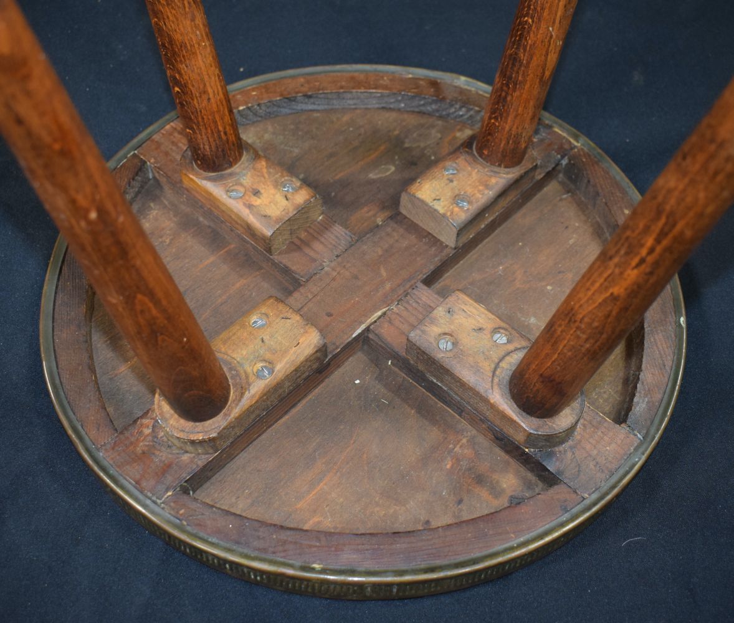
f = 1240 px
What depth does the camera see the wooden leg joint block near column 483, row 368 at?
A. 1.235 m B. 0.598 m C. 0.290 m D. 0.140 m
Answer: B. 0.598 m
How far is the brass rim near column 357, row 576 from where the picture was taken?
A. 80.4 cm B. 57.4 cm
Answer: B. 57.4 cm
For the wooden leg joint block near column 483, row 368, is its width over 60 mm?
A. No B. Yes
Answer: A. No
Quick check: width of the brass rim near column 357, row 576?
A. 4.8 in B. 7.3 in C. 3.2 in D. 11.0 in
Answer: D. 11.0 in
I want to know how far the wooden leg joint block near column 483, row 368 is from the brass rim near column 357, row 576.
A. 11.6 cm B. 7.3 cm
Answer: A. 11.6 cm
